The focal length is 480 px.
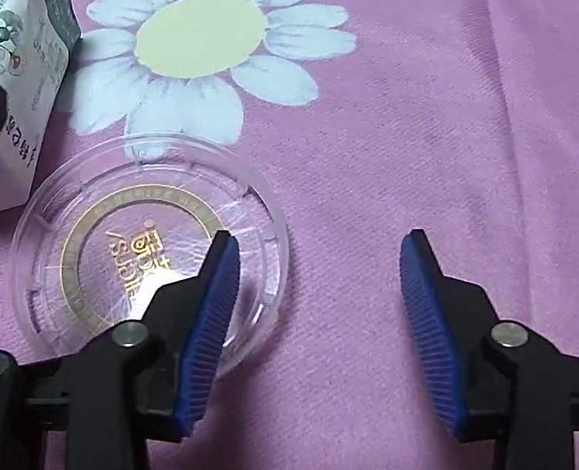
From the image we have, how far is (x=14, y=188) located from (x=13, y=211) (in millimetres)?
20

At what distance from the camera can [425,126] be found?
0.560ft

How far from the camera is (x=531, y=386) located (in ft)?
0.22

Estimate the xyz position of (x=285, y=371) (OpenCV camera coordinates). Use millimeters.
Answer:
(-2, 39, 130)

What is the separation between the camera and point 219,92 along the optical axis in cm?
18.0

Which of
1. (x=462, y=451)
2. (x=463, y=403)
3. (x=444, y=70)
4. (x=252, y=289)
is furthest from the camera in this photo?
(x=444, y=70)

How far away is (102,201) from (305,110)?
8.2 centimetres

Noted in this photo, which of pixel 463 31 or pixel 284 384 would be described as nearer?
pixel 284 384

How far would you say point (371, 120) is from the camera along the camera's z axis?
172mm

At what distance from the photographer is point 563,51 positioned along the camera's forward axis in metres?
0.19

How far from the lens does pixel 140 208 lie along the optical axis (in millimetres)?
155

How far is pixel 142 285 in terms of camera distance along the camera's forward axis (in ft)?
0.47

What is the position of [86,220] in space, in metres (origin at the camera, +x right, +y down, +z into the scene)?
(-0.069, -0.003, 0.153)

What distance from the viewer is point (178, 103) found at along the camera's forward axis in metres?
0.18

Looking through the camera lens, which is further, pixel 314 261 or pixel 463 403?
pixel 314 261

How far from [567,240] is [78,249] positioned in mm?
166

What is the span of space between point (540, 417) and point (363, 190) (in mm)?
107

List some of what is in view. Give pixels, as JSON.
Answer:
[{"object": "clear round plastic lid", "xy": [137, 225]}]
